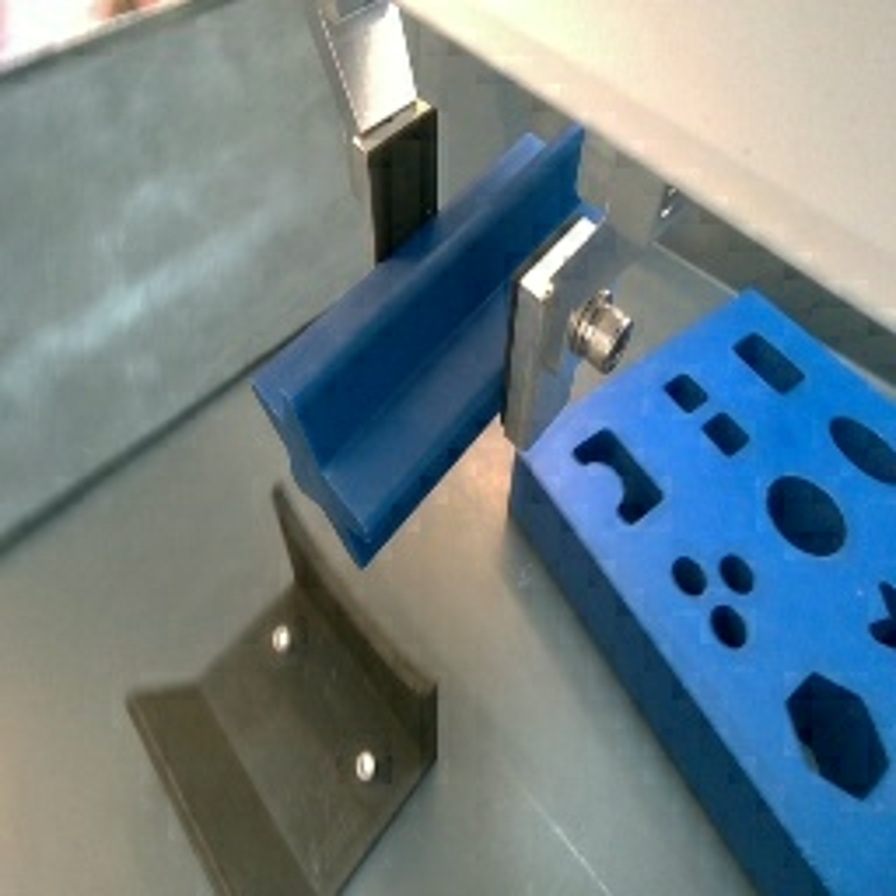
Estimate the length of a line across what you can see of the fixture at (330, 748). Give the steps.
Physical size ≈ 12.4 cm
Edge pixels: (213, 666), (405, 801)
Size in the image = √((405 − 213)² + (801 − 666)²) = 235 px
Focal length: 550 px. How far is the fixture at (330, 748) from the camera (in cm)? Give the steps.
Depth = focal length × physical size / size in the image = 550 × 12.4 / 235 = 29.0 cm
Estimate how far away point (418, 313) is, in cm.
12.2
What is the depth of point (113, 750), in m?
0.295
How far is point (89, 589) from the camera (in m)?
0.344
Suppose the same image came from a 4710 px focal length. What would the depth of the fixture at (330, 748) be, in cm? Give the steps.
Depth = focal length × physical size / size in the image = 4710 × 12.4 / 235 = 248.5 cm
